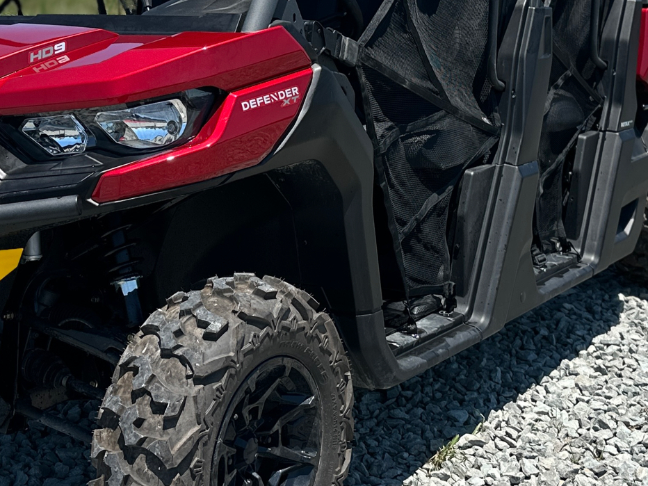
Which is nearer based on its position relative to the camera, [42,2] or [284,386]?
[284,386]

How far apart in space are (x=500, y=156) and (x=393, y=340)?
75 cm

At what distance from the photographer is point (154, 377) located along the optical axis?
249 centimetres

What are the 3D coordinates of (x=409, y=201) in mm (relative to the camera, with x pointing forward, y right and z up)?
(3436, 266, 132)

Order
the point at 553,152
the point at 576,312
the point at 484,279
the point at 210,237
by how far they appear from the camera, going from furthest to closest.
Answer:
the point at 576,312 → the point at 553,152 → the point at 484,279 → the point at 210,237

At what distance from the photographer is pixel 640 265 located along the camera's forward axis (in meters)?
5.30

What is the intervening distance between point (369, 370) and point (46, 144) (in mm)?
1198

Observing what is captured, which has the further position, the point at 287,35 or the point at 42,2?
the point at 42,2

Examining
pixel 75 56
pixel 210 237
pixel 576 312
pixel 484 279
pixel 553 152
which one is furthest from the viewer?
pixel 576 312

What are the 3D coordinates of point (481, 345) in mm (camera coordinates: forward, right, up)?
(4646, 646, -420)

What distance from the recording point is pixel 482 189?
11.8ft

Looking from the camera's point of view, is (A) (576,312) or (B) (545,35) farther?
(A) (576,312)

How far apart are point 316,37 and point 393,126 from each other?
1.88 ft

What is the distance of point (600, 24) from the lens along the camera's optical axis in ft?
14.7

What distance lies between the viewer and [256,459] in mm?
2762

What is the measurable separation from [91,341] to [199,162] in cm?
63

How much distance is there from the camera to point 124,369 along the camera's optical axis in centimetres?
253

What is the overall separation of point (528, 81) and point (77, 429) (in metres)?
1.85

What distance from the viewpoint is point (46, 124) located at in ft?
7.89

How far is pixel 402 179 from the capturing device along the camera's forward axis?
338 centimetres

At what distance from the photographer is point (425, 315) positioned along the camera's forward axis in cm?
359

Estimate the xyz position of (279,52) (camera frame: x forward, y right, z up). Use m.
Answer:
(2.61, -0.11, 0.46)

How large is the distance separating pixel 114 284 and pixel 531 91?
1622mm
